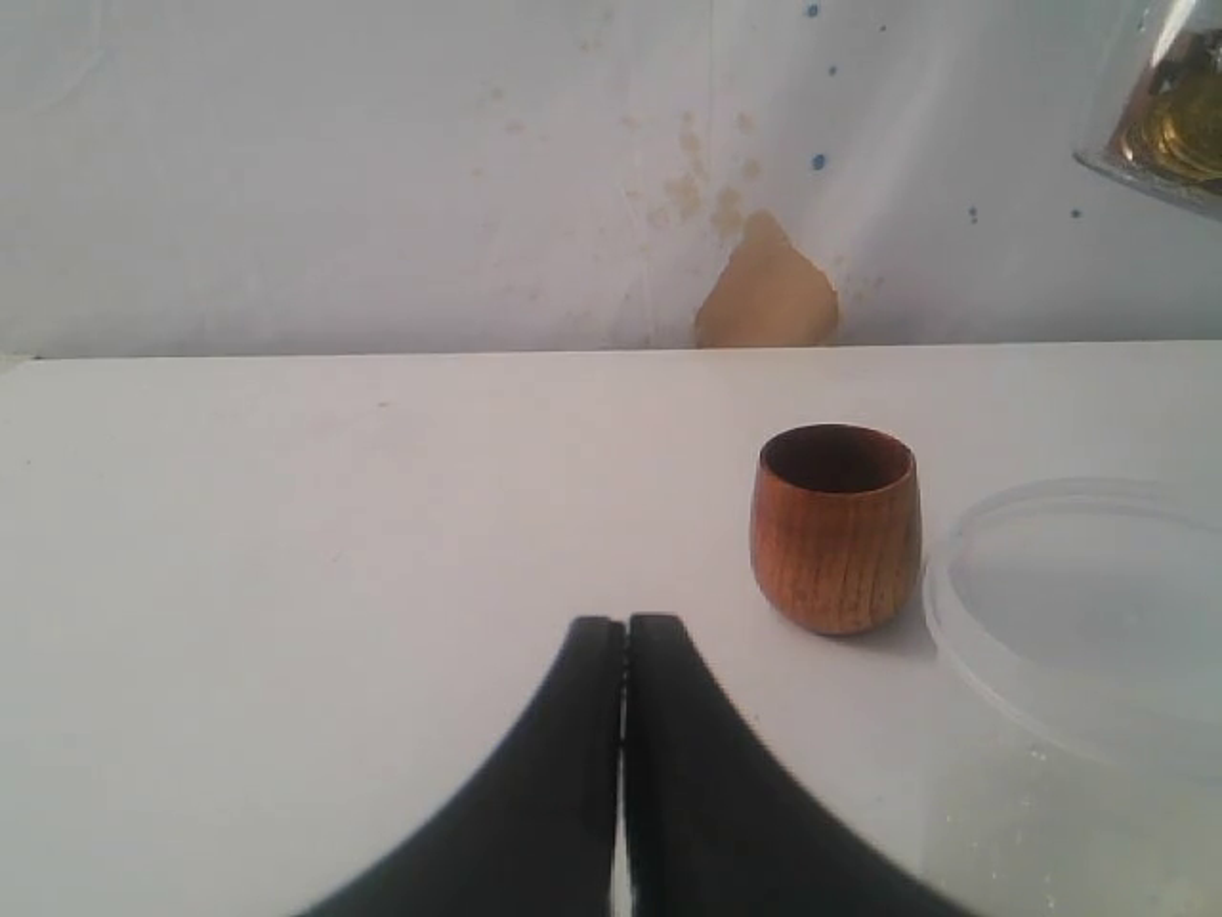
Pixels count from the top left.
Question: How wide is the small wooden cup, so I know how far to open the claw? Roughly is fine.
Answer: 7 cm.

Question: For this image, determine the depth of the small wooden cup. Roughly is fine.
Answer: 38 cm.

